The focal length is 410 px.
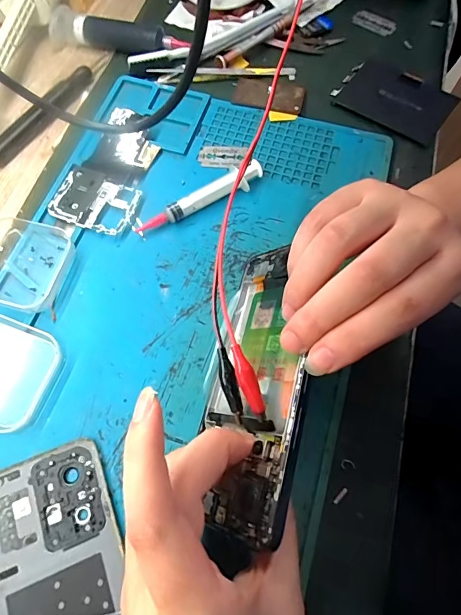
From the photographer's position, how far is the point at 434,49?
36.5 cm

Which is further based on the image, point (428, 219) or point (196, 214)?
point (196, 214)

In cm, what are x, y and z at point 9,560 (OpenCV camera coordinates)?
(-11.7, 13.1, 21.8)

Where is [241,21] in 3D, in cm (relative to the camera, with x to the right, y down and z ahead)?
(1.0, -27.2, 36.3)

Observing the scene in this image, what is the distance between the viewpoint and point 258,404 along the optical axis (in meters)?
0.206

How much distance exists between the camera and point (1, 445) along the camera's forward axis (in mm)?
242

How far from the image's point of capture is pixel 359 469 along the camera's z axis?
251 mm

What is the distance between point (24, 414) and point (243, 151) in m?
0.250

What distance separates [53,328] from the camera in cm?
27.0

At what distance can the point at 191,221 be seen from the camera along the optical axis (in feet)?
0.984

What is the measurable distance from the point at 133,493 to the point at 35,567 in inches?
4.64

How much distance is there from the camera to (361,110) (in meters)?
0.339

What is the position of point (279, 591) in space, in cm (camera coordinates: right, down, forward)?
(1.9, 11.5, 18.0)

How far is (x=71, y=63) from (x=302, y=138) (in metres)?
0.234

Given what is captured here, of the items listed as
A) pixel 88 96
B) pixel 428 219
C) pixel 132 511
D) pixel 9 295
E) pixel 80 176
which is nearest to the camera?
pixel 132 511

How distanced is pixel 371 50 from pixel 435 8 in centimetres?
8.0

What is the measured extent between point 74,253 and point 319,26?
31.5 centimetres

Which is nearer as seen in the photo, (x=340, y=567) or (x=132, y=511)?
(x=132, y=511)

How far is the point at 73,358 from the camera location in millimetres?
264

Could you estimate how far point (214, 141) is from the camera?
32.8cm

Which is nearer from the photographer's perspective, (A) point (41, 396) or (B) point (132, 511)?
(B) point (132, 511)

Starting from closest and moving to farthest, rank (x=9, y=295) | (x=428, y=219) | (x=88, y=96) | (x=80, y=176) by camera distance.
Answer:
(x=428, y=219) → (x=9, y=295) → (x=80, y=176) → (x=88, y=96)

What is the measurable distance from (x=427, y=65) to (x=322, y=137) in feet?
0.423
